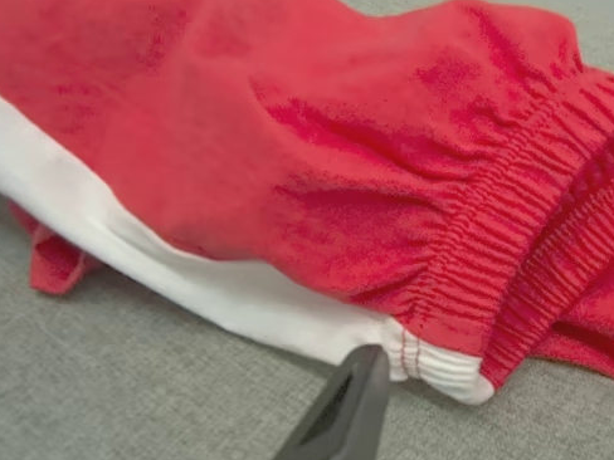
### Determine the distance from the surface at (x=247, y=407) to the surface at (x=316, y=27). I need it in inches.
3.9 inches.

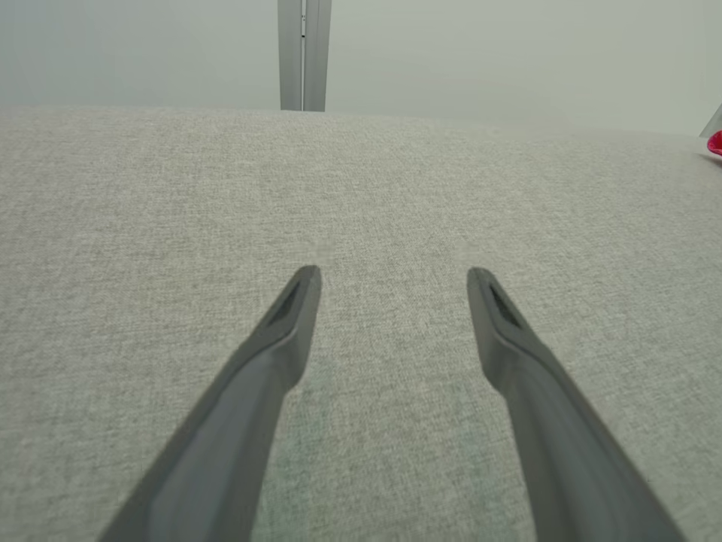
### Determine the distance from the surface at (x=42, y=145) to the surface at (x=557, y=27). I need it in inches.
28.8 inches.

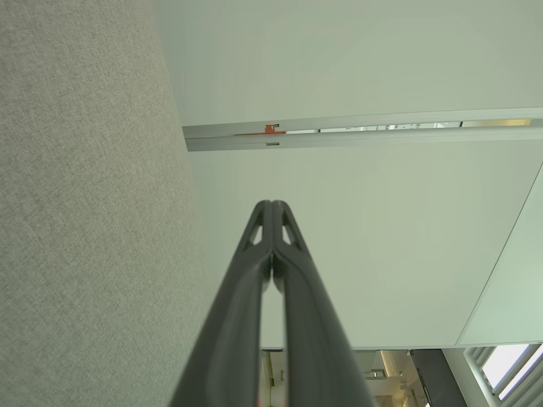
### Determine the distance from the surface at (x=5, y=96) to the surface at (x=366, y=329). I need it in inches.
50.8 inches.

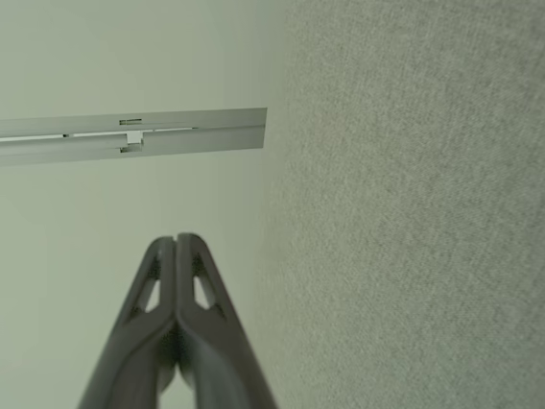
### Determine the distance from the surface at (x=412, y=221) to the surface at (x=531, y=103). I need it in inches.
2.9 inches.

